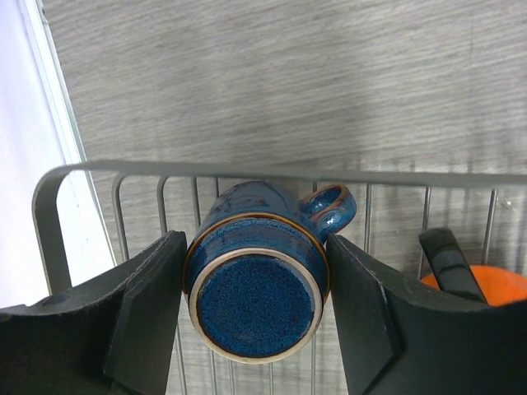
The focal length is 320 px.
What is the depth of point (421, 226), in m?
0.20
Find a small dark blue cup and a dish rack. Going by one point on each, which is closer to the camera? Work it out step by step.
Small dark blue cup: at (255, 306), depth ≈ 11.7 cm
Dish rack: at (247, 171), depth ≈ 21.7 cm
Depths: 11.7 < 21.7
Closer to the camera: small dark blue cup
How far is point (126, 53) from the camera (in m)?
0.22
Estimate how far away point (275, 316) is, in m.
0.12
